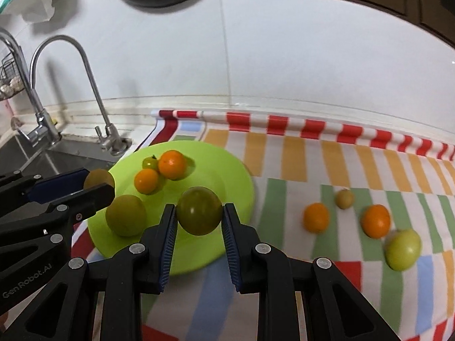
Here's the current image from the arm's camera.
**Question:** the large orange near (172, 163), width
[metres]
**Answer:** 0.040 metres.

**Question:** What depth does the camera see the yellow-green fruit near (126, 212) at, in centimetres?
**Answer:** 20.7 centimetres.

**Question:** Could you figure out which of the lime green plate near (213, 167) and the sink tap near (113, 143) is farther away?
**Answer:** The sink tap.

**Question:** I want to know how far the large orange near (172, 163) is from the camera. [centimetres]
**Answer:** 27.7 centimetres.

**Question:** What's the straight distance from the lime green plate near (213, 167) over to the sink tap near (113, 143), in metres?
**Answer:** 0.223 metres.

